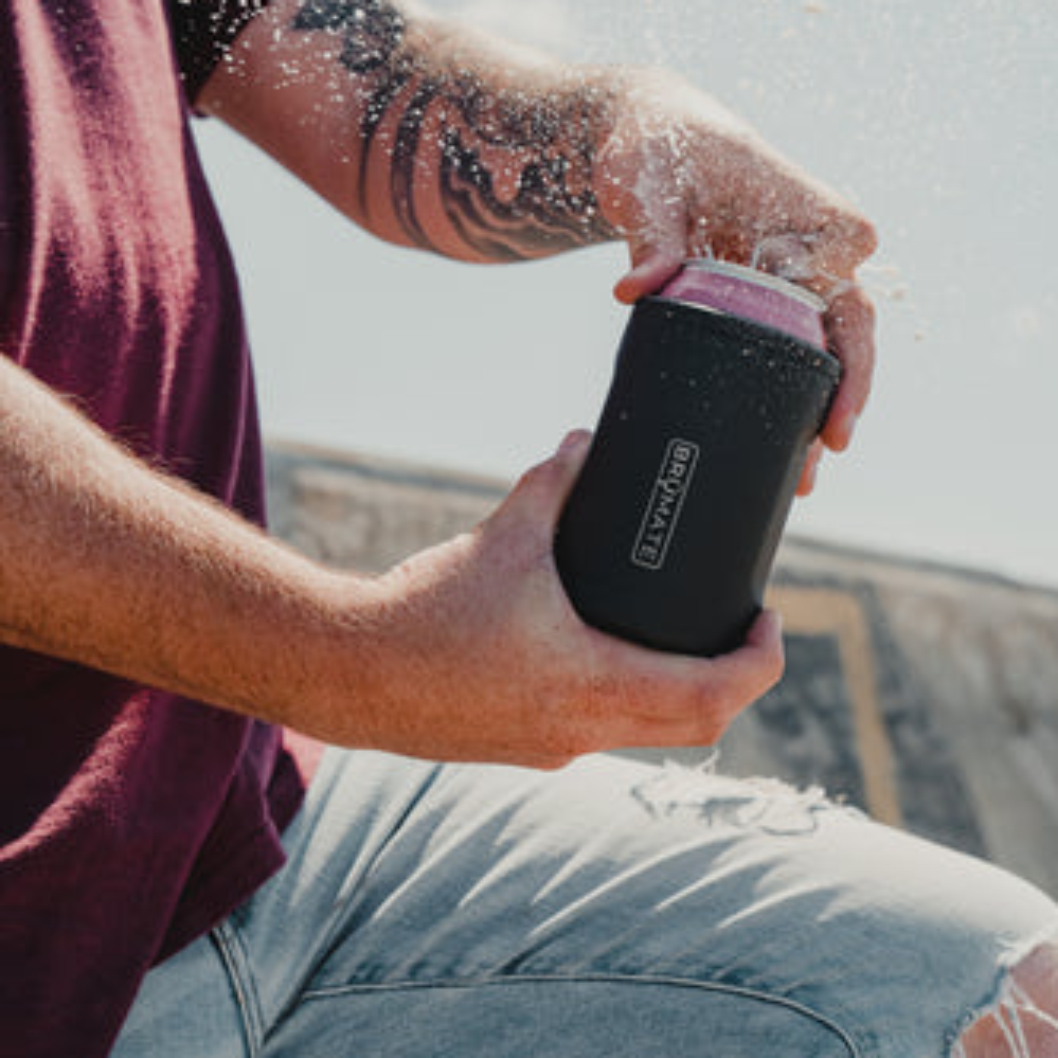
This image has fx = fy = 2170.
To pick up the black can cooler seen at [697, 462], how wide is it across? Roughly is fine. Looks like 72 mm.
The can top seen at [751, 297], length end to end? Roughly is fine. 55 mm or so.
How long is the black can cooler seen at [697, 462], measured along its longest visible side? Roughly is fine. I'd put the black can cooler seen at [697, 462] at 135 mm.
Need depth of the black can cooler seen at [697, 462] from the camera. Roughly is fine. It's about 757 mm away.
